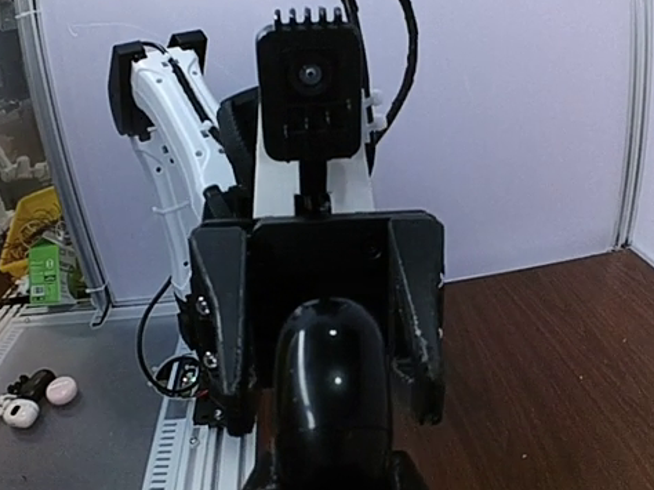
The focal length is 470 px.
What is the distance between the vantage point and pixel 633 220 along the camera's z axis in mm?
806

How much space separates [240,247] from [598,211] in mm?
872

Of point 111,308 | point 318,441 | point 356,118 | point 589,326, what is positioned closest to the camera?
point 318,441

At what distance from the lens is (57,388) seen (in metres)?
0.57

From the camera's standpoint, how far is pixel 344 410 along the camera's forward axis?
0.07 metres

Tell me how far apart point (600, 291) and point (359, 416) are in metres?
0.76

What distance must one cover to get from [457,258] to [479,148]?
8.10 inches

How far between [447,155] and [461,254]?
19.0 cm

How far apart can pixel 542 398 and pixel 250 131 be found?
18.71 inches

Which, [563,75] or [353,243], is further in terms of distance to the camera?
[563,75]

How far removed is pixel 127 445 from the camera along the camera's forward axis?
0.51 metres

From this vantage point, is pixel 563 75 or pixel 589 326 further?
pixel 563 75

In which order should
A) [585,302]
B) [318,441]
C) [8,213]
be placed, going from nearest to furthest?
[318,441], [585,302], [8,213]

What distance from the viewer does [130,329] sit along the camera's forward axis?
2.381 ft

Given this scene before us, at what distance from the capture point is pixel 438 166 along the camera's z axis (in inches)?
29.22

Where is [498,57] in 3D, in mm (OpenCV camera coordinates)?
(274, -296, 669)

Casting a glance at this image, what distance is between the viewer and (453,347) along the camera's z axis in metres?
0.62

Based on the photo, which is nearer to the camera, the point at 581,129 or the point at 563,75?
the point at 563,75

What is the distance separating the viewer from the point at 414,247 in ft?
0.51

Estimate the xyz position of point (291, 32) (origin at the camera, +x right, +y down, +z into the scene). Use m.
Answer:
(-0.012, -0.070, 0.144)

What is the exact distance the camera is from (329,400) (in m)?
0.07

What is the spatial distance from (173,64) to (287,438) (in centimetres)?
38.3

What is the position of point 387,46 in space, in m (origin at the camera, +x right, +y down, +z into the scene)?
(0.089, -0.291, 0.642)
